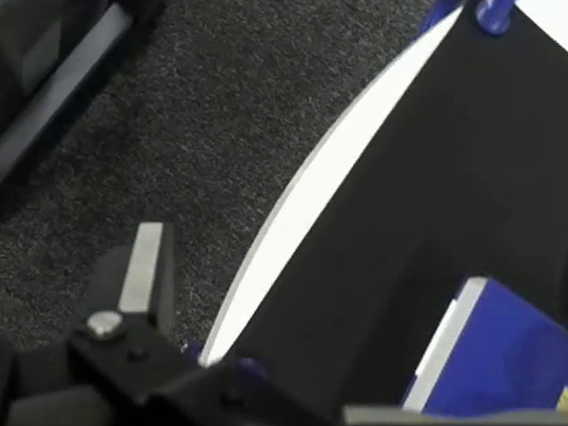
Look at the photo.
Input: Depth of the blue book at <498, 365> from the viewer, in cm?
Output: 49.5 cm or so.
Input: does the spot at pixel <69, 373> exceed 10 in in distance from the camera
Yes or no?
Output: no
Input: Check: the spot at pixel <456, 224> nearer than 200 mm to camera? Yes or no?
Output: no
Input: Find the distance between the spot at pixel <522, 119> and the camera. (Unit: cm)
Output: It's about 56.1 cm away.
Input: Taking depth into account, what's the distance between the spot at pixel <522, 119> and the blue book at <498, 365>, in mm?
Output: About 187 mm apart.
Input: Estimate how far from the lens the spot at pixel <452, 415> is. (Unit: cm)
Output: Somewhere near 48.1 cm.
